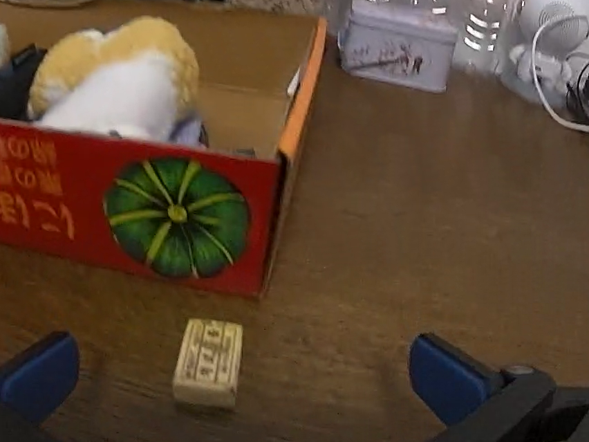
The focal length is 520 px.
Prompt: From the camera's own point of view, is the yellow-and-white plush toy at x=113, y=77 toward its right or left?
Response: left

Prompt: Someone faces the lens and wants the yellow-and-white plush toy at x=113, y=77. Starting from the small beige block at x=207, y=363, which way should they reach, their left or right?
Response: right

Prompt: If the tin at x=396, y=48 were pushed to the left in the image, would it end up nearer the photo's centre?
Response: yes

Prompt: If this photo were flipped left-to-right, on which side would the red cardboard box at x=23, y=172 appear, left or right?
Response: right

